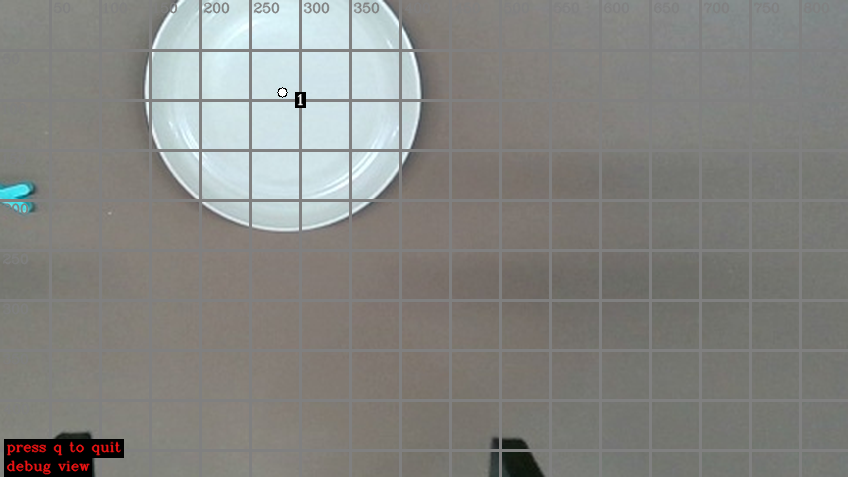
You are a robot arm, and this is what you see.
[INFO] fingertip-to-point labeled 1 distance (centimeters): 37.1
